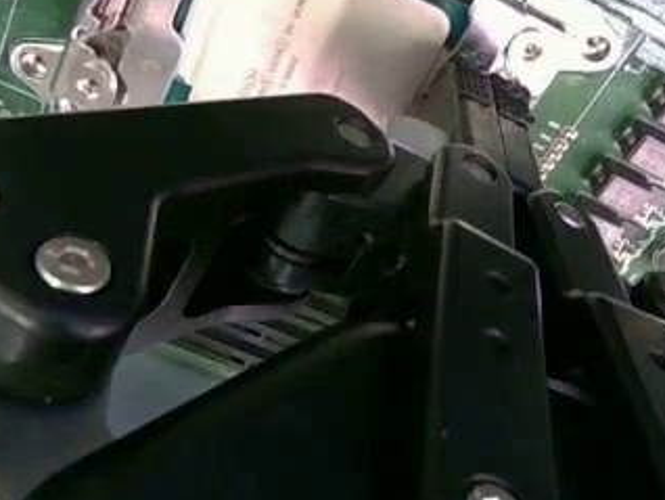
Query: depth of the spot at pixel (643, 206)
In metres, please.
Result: I'd estimate 0.164 metres.
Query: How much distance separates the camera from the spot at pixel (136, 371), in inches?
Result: Depth: 8.1 inches.
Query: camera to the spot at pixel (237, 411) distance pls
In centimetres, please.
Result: Around 7.2 centimetres.
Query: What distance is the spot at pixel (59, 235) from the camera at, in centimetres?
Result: 7.6 centimetres from the camera.
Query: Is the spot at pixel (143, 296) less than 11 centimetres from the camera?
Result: yes
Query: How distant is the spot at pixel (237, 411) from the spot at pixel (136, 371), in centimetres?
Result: About 14.1 centimetres, straight-line.
